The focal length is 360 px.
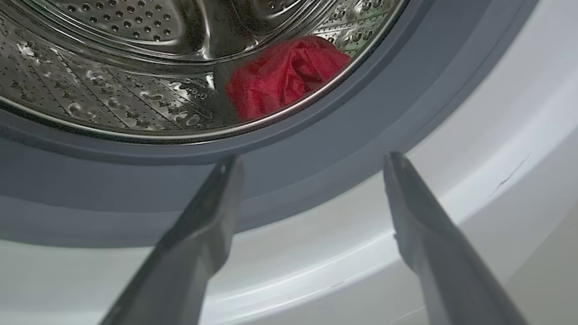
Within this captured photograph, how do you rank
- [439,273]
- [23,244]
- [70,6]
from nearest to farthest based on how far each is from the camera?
[439,273], [23,244], [70,6]

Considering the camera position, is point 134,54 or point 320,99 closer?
point 320,99

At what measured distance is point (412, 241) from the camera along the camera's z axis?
82 mm

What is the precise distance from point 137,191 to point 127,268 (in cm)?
5.3

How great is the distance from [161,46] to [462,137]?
1.486 ft

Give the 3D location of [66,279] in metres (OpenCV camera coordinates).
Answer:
(-0.133, 0.070, 0.229)

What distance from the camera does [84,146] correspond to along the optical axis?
0.796 ft

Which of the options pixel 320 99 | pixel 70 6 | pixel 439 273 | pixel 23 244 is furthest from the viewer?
pixel 70 6

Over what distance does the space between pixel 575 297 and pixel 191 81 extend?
65.5cm

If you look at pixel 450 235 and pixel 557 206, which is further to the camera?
pixel 557 206

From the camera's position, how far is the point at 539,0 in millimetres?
168

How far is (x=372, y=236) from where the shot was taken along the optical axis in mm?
279

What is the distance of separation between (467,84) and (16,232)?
25.0 cm

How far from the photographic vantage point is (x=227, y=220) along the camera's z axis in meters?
0.096

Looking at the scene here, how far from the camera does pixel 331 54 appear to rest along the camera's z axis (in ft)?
1.096

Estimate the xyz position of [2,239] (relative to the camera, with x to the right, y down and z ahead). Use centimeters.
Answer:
(-14.4, 3.9, 19.3)

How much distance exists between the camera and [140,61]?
0.536 meters

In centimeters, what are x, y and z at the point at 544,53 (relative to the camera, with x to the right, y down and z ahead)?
(14.8, -6.3, 19.2)

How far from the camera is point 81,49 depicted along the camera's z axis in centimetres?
49.6

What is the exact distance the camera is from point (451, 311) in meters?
0.063

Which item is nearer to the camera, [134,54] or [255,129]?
[255,129]

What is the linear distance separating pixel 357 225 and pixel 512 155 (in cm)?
12.1

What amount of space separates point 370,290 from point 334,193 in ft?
0.397
